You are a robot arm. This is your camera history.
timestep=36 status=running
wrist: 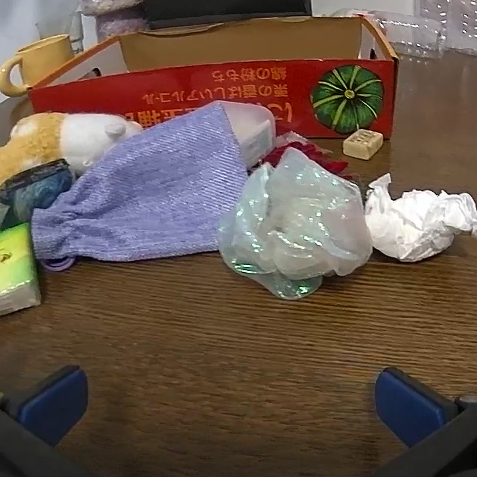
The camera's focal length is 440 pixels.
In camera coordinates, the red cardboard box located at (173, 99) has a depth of 13.9 inches.
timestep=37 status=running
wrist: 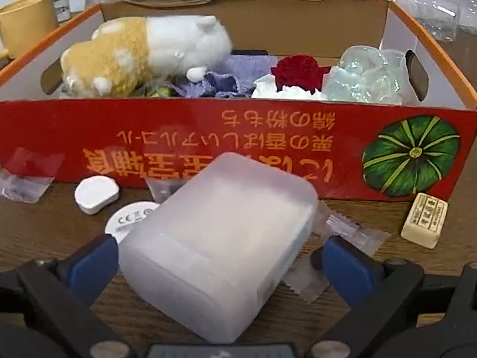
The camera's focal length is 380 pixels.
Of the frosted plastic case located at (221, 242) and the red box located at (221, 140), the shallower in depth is the frosted plastic case.
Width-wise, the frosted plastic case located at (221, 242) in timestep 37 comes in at 2.5 inches.
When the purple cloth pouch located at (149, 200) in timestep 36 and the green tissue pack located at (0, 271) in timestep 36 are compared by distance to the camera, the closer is the green tissue pack.
